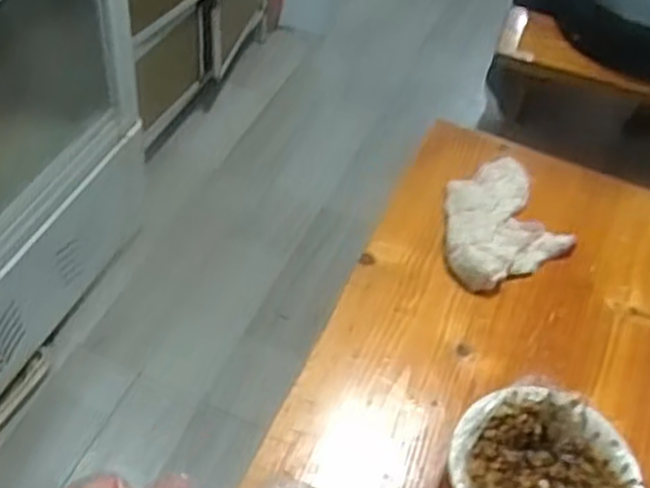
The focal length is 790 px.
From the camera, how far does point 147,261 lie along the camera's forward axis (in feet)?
5.617

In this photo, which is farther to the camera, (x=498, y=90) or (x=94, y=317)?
(x=498, y=90)

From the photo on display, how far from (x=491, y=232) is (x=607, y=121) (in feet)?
4.590

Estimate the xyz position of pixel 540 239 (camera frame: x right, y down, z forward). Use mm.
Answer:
(257, -5, 950)

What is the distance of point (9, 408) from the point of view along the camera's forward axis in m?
1.445

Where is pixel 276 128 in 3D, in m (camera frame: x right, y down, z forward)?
(-0.128, -0.304, 2.095)

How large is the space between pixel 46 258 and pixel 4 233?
0.491 feet

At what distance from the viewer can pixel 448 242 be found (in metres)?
0.930

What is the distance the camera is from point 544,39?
5.827 feet

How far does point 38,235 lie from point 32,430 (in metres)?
0.365

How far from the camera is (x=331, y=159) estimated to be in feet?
6.590

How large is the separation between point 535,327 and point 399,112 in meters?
1.324

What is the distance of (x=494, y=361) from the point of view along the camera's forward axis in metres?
0.851

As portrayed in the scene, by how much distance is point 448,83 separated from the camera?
220.7cm

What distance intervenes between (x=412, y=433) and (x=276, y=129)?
4.581 ft

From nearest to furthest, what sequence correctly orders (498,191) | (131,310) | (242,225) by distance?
(498,191) → (131,310) → (242,225)

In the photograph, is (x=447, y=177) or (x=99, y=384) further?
(x=99, y=384)

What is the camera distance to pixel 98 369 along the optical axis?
1.553 meters

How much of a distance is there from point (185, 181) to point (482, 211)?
42.09 inches

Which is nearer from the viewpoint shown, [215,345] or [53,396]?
[53,396]

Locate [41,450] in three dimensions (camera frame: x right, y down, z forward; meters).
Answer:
(-0.516, 0.376, 1.443)

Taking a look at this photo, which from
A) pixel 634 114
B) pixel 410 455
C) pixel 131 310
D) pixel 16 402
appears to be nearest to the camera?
pixel 410 455

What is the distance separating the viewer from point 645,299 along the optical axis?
0.928 metres
